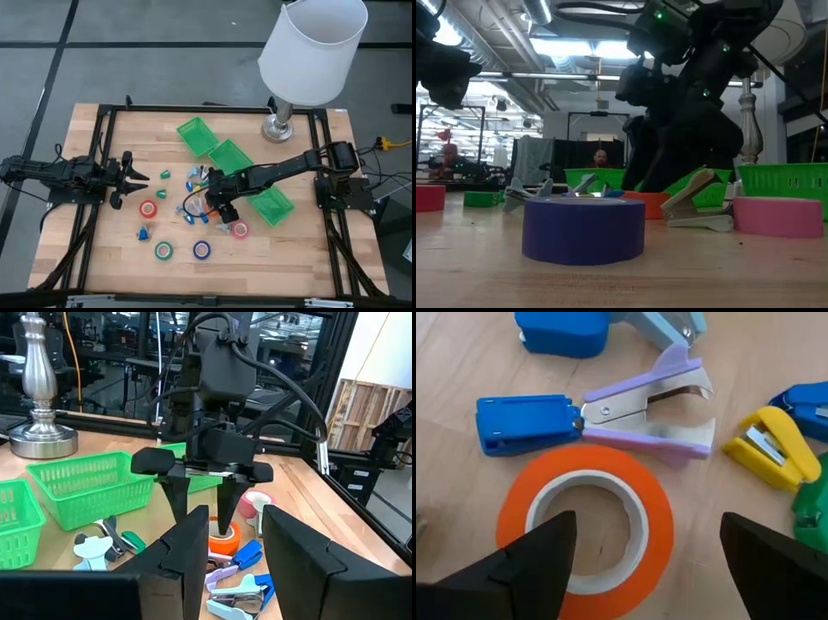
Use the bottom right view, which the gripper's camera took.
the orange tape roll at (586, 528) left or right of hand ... Left
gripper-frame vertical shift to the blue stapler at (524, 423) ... Up by 0.036 m
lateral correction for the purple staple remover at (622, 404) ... Left
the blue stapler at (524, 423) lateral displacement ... Left by 0.047 m
